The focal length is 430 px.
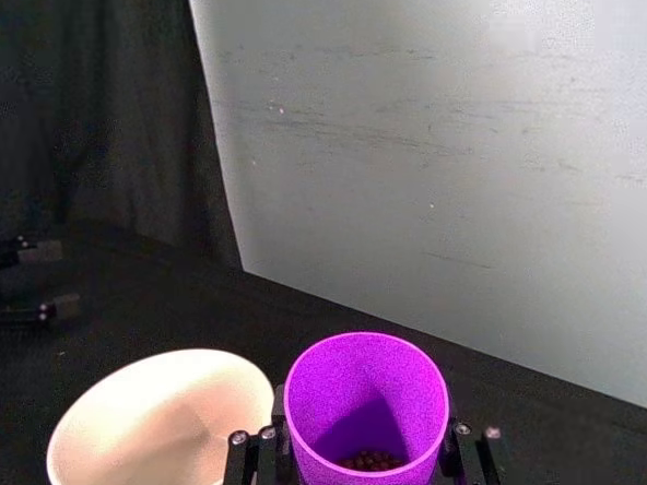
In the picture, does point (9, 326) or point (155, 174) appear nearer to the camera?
point (9, 326)

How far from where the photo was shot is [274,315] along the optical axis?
1.687 feet

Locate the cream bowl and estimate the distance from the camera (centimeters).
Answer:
(151, 429), 32.2 centimeters

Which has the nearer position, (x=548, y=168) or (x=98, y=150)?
(x=548, y=168)

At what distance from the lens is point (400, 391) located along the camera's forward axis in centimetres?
15.6

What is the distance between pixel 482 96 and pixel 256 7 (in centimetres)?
46.3

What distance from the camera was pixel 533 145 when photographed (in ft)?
2.035

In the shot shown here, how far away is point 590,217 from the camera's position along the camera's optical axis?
610mm

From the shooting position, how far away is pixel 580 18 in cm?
54.0

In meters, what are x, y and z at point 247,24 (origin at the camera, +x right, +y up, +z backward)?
(-0.148, 0.424, -0.835)

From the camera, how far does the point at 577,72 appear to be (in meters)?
0.561

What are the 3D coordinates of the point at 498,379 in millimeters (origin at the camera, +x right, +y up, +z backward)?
(167, -131, -404)

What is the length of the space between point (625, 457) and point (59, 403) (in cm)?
48.5

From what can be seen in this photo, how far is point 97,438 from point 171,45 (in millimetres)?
758

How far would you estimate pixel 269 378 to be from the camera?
1.388 ft

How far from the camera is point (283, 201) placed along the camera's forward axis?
3.070ft

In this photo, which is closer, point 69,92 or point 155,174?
point 69,92

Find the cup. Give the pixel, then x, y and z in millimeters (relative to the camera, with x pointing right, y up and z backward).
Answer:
(363,411), at (15, -64, -163)

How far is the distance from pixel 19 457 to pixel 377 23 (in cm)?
71.1
